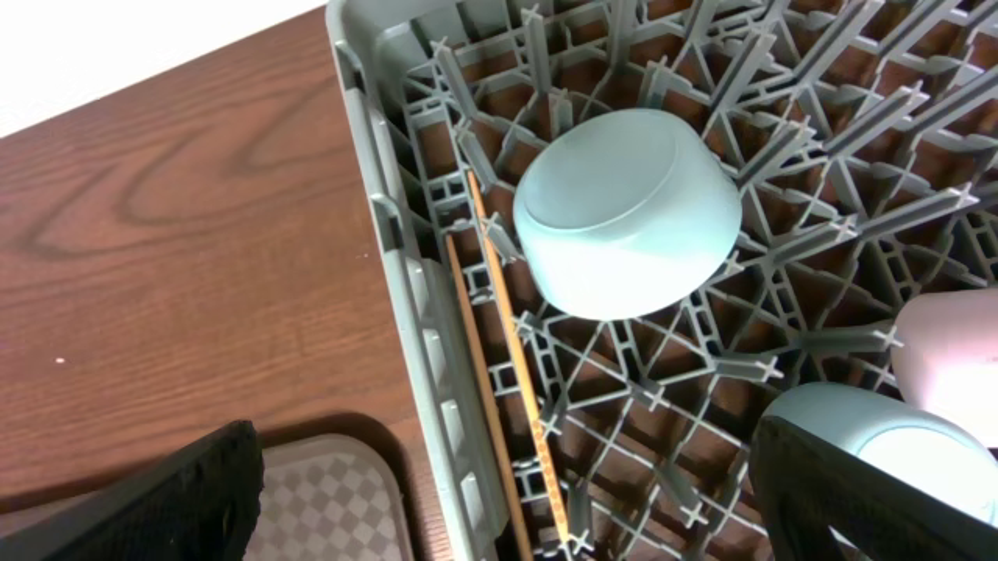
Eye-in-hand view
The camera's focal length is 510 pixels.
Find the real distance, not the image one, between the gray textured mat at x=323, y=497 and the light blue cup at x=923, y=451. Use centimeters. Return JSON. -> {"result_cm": 33.2}
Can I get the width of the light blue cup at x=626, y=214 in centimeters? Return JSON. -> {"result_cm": 10.2}
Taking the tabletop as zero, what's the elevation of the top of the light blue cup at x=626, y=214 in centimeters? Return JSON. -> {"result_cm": 12.0}
